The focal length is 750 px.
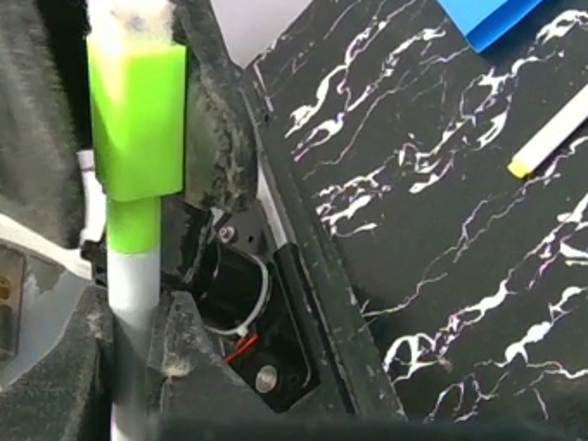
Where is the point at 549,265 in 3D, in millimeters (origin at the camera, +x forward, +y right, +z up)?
(428, 135, -24)

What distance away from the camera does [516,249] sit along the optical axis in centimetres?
44.7

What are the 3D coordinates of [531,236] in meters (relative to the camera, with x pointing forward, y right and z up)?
(0.444, 0.131, -0.009)

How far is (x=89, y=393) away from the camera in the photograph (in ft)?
0.290

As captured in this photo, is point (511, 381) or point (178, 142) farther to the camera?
point (511, 381)

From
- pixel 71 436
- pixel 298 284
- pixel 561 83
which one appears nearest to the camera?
pixel 71 436

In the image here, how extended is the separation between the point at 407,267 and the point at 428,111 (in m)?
0.117

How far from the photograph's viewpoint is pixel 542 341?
0.413 meters

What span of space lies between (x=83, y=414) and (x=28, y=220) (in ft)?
0.159

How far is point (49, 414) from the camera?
3.14 inches

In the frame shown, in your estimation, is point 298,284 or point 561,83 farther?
point 298,284

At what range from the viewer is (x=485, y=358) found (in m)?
0.430

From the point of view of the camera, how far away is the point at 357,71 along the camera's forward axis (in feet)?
2.026

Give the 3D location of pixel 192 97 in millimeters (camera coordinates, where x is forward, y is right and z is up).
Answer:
(111, -15, 18)

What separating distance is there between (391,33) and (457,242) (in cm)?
20.8

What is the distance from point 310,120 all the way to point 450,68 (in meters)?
0.133

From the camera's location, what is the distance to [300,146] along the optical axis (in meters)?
0.631

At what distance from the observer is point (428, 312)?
0.470 m

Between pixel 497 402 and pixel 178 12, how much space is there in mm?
347

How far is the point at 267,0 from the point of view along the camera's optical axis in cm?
75.2

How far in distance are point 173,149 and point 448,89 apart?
0.450 m

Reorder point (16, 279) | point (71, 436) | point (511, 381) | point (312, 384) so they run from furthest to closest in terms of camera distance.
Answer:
point (16, 279) → point (312, 384) → point (511, 381) → point (71, 436)

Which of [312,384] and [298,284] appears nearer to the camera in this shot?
[312,384]
